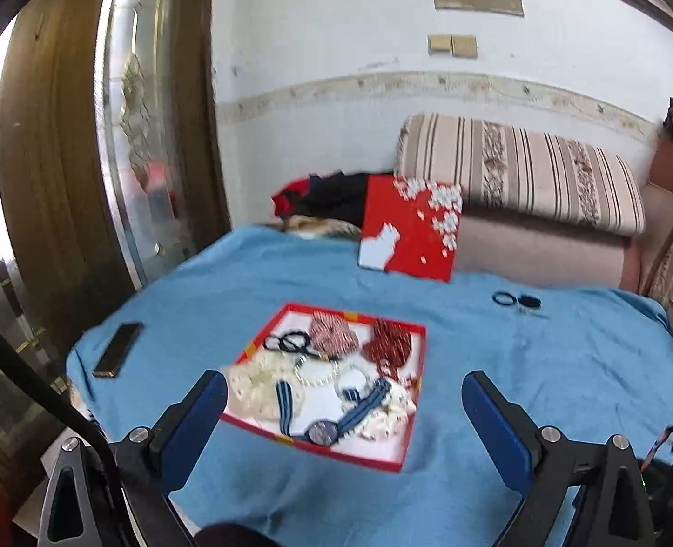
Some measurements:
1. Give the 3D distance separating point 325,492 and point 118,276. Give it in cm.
Roughly 103.2 cm.
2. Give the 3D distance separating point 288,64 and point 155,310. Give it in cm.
Roughly 105.1 cm.
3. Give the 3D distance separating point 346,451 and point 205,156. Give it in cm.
Roughly 127.5 cm.
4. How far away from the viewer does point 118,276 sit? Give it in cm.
Roughly 84.4 cm.
